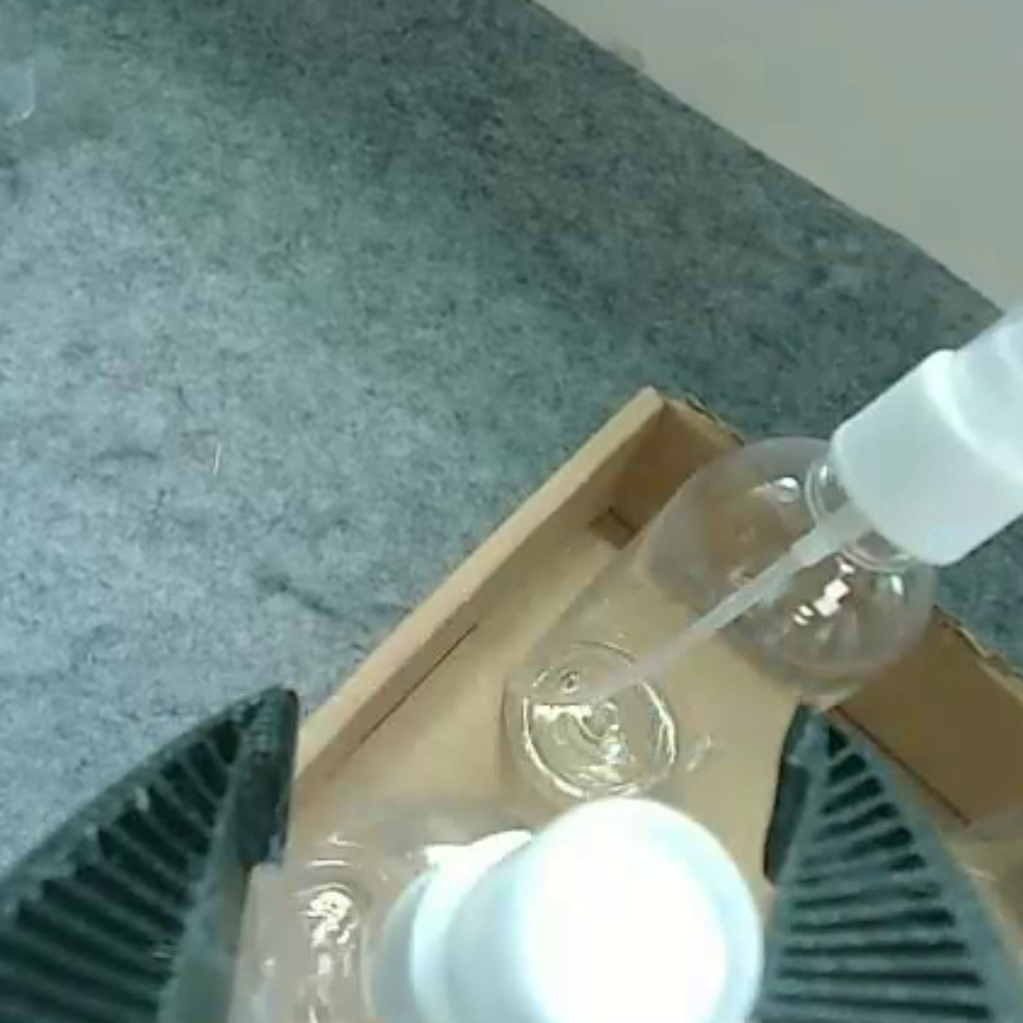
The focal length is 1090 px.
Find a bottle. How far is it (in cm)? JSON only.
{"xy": [798, 549], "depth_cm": 15.6}
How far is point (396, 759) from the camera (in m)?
0.221
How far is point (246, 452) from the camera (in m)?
0.251
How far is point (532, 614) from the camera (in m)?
0.245
